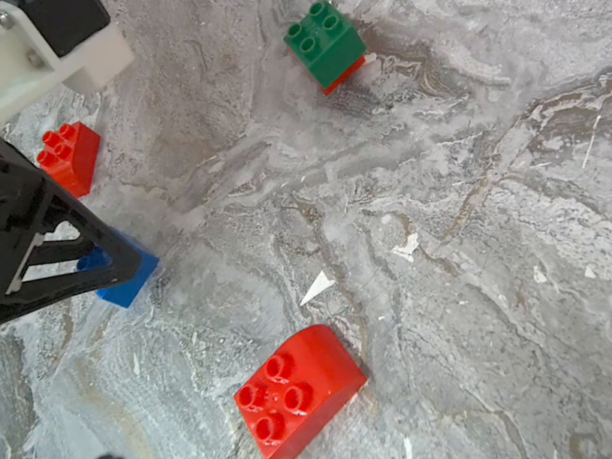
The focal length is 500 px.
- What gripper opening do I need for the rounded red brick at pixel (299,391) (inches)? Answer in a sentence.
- Edge to edge, the rounded red brick at pixel (299,391) spans 1.4 inches.
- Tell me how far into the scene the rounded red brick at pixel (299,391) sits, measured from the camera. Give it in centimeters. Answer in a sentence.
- The rounded red brick at pixel (299,391) appears at a camera distance of 21.1 centimeters.
